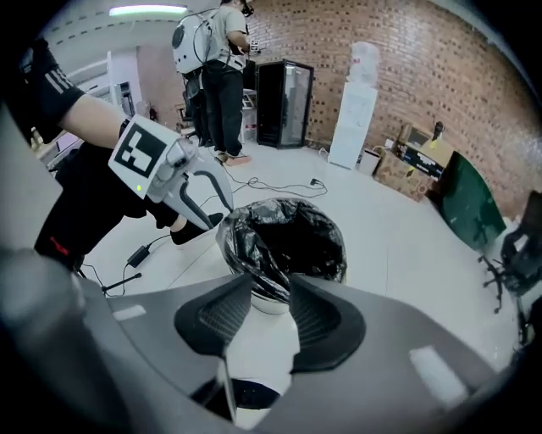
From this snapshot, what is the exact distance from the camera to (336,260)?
0.229 m

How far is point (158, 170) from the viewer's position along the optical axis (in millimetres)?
135

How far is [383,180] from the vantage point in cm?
109.4

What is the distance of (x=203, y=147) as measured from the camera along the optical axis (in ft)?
5.341

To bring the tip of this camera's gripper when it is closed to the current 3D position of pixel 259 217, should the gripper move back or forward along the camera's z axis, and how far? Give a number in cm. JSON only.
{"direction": "forward", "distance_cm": 20.6}

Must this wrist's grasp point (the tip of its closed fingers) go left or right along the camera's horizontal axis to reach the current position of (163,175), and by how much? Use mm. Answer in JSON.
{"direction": "left", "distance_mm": 143}

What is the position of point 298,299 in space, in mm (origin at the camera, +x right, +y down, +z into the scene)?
(21, 69, 88)

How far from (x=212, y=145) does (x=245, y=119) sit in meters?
0.606

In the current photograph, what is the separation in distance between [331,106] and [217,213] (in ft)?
5.925

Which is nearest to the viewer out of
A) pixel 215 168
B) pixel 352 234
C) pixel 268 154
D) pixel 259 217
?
pixel 215 168

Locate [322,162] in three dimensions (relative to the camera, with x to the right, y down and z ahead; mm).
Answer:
(570, -566, 1342)

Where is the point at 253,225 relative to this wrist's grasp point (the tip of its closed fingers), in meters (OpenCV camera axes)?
(-0.038, -0.021, 0.203)

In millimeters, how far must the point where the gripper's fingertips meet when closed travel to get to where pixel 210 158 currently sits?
180

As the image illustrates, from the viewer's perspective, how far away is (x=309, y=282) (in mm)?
85

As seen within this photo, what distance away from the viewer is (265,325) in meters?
0.347

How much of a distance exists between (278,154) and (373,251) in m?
1.322

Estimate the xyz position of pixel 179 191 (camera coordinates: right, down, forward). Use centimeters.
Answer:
(-14.4, -3.1, 17.3)

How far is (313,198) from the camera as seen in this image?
84.9 centimetres

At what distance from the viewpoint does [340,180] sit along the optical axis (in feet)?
3.470

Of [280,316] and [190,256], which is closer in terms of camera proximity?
[280,316]

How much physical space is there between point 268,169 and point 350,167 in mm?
911

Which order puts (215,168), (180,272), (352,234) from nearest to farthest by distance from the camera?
(215,168) → (180,272) → (352,234)

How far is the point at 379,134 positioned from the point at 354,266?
64.90 inches

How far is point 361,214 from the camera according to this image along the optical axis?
0.760 m

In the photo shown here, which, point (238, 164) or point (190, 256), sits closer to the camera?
point (190, 256)

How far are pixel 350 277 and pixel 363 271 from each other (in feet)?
0.282

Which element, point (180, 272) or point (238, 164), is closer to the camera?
point (180, 272)
